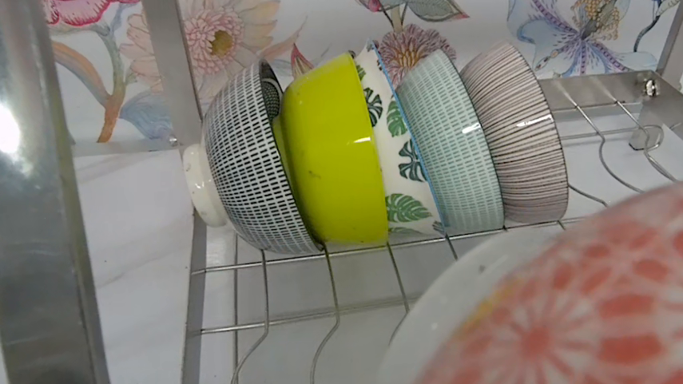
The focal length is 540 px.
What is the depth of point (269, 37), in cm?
48.8
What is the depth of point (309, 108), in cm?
29.0
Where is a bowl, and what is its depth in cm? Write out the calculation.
Location: (504, 89)
Endpoints: (488, 144), (554, 123)
Span in the image = sqrt((554 - 488)^2 + (144 - 123)^2) = 69 px
Physical span ≈ 3.7 cm
Depth = focal length * physical span / span in the image = 540 * 3.7 / 69 = 29.0 cm
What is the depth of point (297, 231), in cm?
28.5
